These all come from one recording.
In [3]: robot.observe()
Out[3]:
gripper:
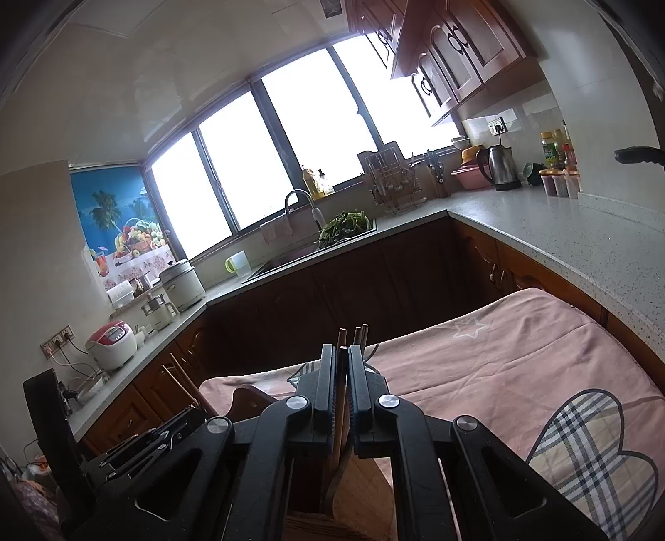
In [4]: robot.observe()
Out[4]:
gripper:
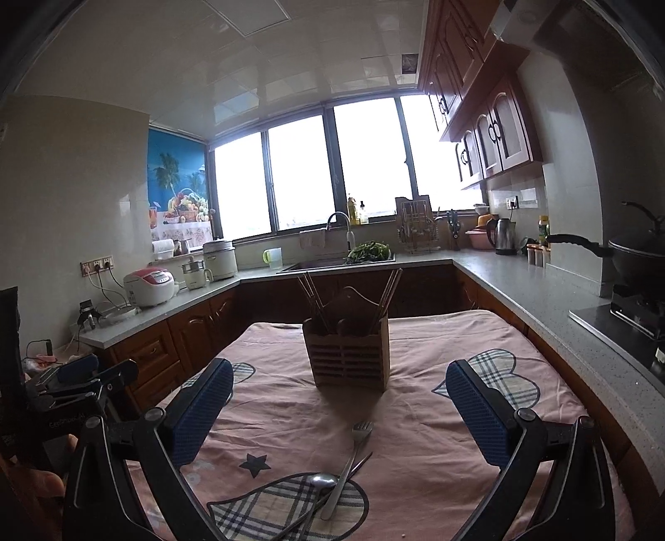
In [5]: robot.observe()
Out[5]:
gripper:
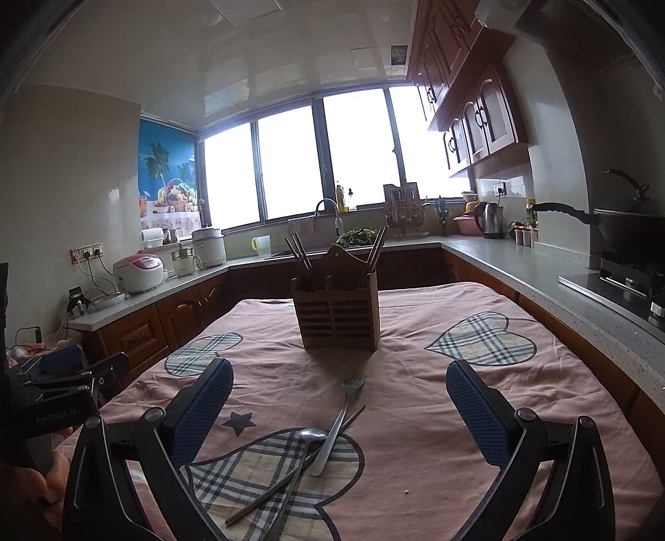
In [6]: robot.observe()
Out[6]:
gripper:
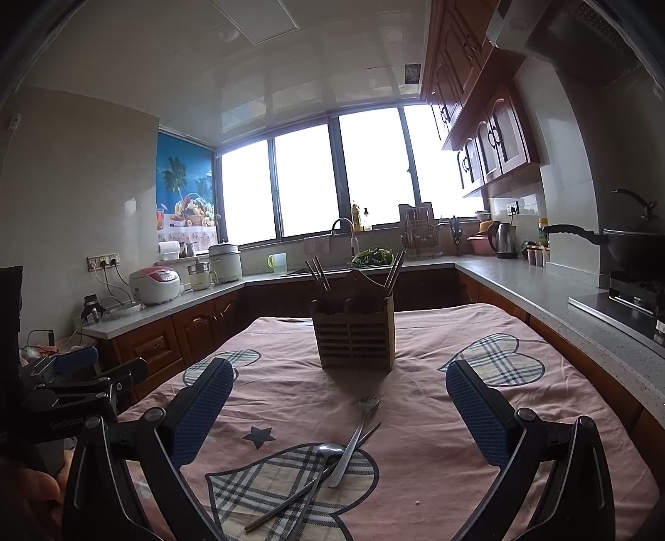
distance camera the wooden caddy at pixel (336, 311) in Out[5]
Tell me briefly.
I'd estimate 0.45 m.
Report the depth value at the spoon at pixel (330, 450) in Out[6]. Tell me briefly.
I'd say 0.26 m.
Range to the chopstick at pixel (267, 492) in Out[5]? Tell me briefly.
Close to 0.18 m.
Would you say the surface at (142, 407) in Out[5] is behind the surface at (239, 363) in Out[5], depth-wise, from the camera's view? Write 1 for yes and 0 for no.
0
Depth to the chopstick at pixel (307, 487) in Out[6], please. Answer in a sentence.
The chopstick at pixel (307, 487) in Out[6] sits about 0.21 m away.
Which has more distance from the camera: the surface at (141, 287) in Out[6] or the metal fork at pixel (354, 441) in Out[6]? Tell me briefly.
The surface at (141, 287) in Out[6].
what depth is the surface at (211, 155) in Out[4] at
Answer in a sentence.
The camera is 2.27 m from the surface at (211, 155) in Out[4].
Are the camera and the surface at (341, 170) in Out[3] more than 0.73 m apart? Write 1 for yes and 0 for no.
1
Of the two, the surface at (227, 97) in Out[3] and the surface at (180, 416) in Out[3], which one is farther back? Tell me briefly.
I'd go with the surface at (227, 97) in Out[3].
